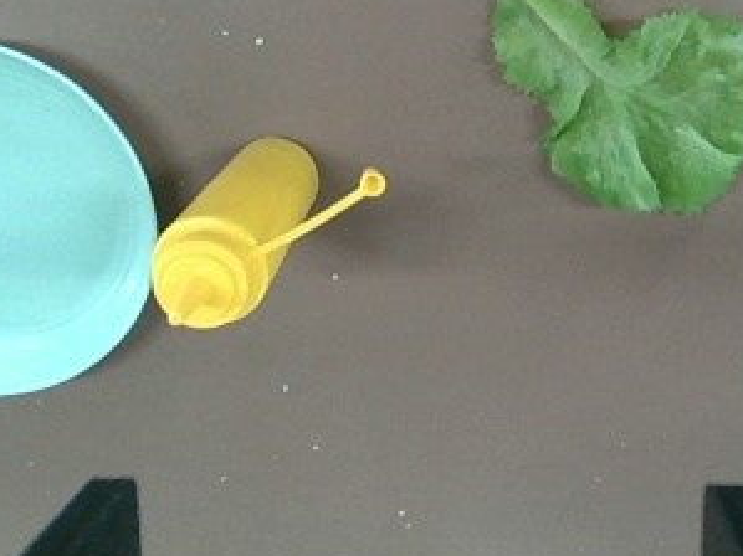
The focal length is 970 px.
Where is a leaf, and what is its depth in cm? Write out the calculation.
Pixel: (662, 105)
Edge pixels: (588, 192), (637, 28)
Apparent size = sqrt((637 - 588)^2 + (192 - 28)^2) = 171 px
Actual size: about 9.0 cm
Distance = focal length * actual size / apparent size = 970 * 9.0 / 171 = 51.1 cm
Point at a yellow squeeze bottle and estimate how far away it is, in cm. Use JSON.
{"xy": [219, 254], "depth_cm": 37.7}
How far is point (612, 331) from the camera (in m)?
0.555
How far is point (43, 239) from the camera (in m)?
0.524
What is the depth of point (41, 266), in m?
0.528
